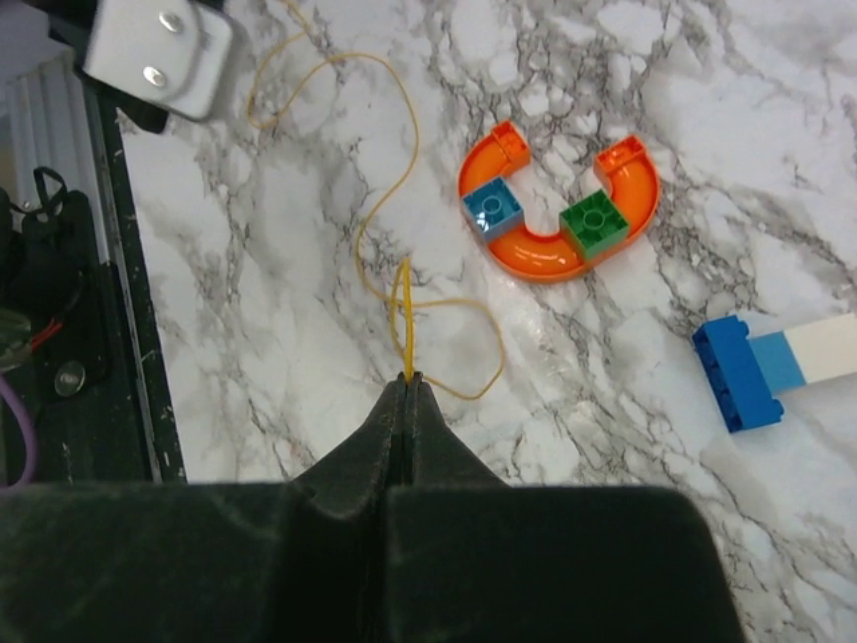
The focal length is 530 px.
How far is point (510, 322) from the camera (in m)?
0.37
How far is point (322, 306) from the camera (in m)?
0.41
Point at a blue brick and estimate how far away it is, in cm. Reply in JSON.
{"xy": [492, 206], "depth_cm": 36.2}
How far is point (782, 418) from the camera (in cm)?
31.0
